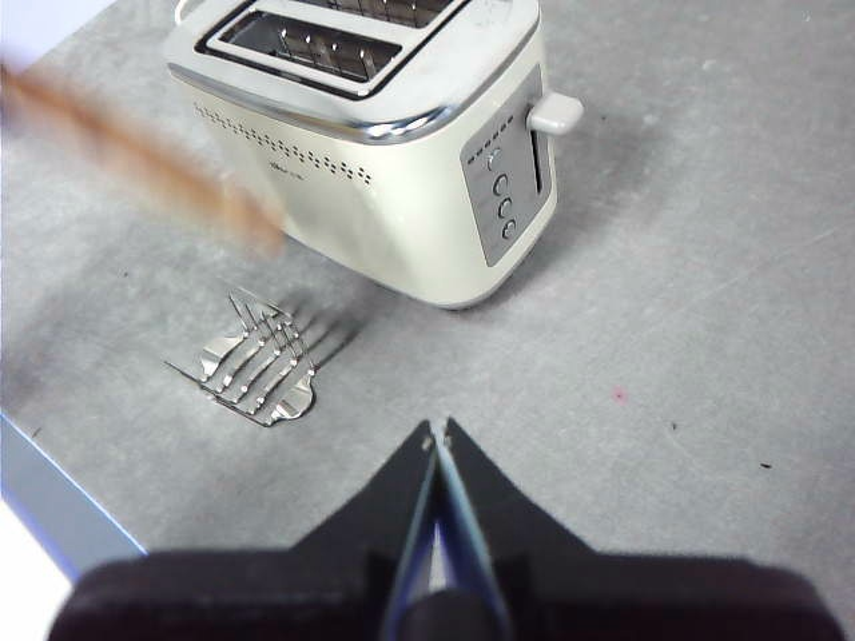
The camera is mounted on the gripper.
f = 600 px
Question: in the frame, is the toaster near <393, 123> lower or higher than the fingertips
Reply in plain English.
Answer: In the frame, the toaster near <393, 123> appears higher than the fingertips.

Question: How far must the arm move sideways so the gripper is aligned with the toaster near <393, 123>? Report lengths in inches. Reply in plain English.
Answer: The TCP must translate sideways to align with the toaster near <393, 123>, by 0.9in to the left.

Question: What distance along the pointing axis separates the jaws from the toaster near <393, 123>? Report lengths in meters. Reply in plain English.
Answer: Along the gripper's pointing direction, the toaster near <393, 123> lies ahead of the fingertips by 0.222m.

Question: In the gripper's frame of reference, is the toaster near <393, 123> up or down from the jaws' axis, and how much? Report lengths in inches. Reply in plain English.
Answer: For the arm to point straight at the toaster near <393, 123>, its up/down shift in the tool frame is 2.1in up.

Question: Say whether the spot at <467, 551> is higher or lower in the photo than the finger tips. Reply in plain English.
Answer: The spot at <467, 551> is lower in the photo.

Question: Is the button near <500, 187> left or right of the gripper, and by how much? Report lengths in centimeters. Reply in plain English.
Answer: With respect to the gripper tips, the lateral displacement of the button near <500, 187> is 3.8cm to the right.

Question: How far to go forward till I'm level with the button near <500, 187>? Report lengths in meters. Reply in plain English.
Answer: The remaining forward travel before the fingers are even with the button near <500, 187> is 0.272m.

